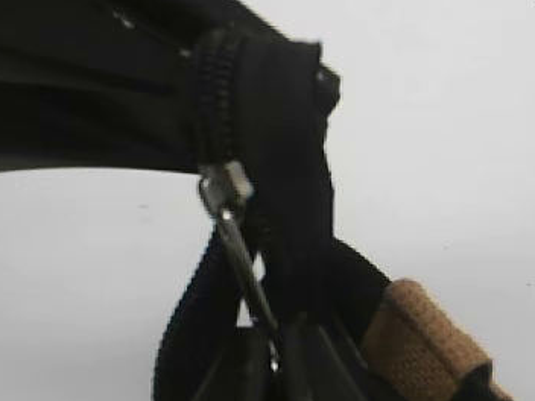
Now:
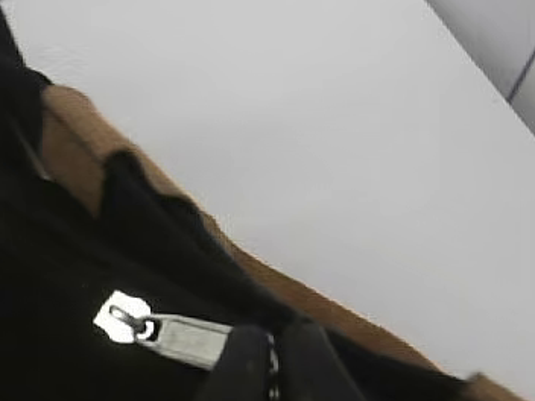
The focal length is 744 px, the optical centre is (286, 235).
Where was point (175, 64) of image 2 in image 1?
[396, 194]
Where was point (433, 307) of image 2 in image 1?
out of view
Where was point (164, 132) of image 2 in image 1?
[386, 266]
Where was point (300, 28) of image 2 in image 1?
[526, 161]
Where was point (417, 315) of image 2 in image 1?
out of view
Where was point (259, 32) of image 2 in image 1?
[482, 164]
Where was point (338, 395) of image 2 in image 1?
on the gripper
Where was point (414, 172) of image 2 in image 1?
out of view
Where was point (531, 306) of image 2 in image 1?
out of view
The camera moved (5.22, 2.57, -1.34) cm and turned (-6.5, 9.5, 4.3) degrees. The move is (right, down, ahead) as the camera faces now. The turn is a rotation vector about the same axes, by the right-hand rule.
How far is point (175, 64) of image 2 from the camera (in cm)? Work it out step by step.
Same point in image 1: (396, 194)
Lens distortion: small
With the camera's turn undone = (396, 194) rotated by (6.5, -9.5, -4.3) degrees = (266, 106)
Disparity in x = 266 - 175 = 91 px
Pixels from centre = 266 - 286 = -20 px
Depth = (focal length × move right - pixels from centre × move ahead) / disparity = (744 × 5.22 - (-20) × (-1.34)) / 91 = (3883.68 - 26.8) / 91 = 3856.88 / 91 = 42.4 cm
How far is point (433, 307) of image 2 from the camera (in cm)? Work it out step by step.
Same point in image 1: out of view, so can't triangulate
Estimated depth ≈ 35.8 cm
